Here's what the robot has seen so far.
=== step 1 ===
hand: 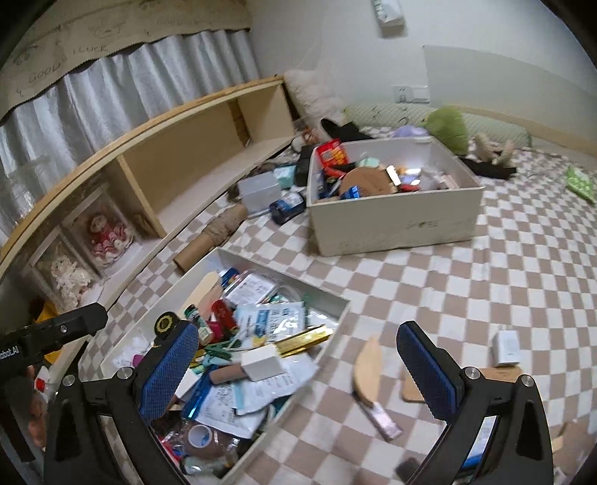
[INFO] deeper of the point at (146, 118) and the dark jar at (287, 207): The point at (146, 118)
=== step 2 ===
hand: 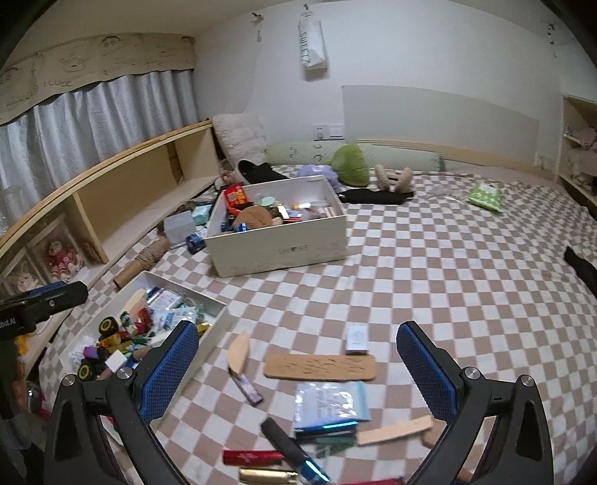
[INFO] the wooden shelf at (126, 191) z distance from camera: 79.8 centimeters
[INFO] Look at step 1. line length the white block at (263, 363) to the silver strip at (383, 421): 14.7 centimeters
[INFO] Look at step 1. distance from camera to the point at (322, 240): 40.4 centimeters
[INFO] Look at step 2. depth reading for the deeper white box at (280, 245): 49.6 centimeters
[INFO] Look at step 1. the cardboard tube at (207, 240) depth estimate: 46.5 centimeters
